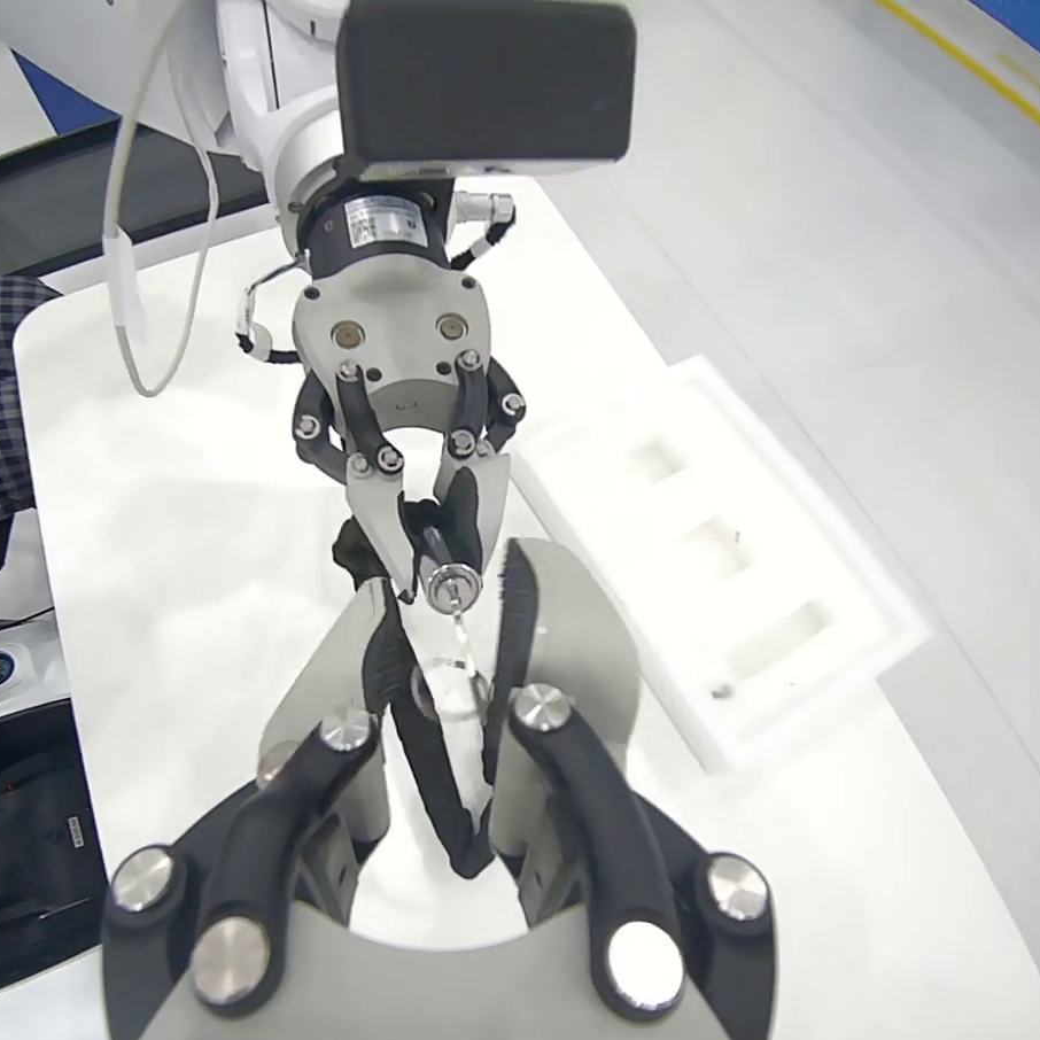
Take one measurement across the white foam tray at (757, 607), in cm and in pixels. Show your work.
Real size ≈ 30.9 cm
Edges: (610, 400), (827, 714)
Size in pixels = √((827 - 610)² + (714 - 400)²) = 382 px
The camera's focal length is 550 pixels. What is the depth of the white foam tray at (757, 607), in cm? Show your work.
Depth = focal length · real size / size in pixels = 550 · 30.9 / 382 = 44.5 cm
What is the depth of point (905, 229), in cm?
149.9
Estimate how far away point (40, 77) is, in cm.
137.1
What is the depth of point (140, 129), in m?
1.03
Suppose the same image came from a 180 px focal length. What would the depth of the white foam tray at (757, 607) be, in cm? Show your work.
Depth = focal length · real size / size in pixels = 180 · 30.9 / 382 = 14.6 cm
